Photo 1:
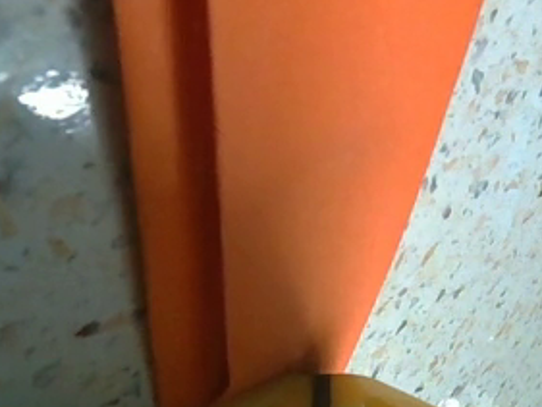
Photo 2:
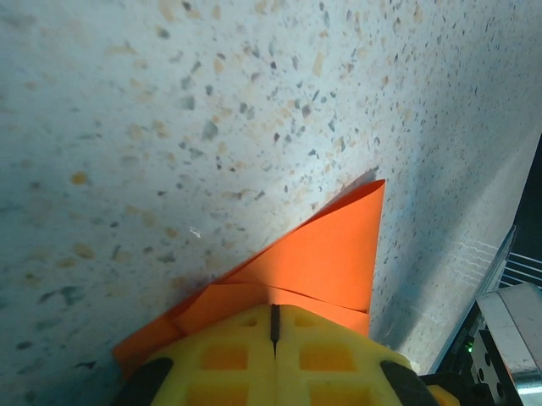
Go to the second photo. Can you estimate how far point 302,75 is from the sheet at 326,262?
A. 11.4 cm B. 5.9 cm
B
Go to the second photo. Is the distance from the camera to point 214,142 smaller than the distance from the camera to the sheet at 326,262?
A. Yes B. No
A
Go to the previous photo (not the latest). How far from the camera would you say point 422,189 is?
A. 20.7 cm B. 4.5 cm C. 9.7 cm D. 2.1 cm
C
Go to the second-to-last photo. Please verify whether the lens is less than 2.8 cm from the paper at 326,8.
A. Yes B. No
B
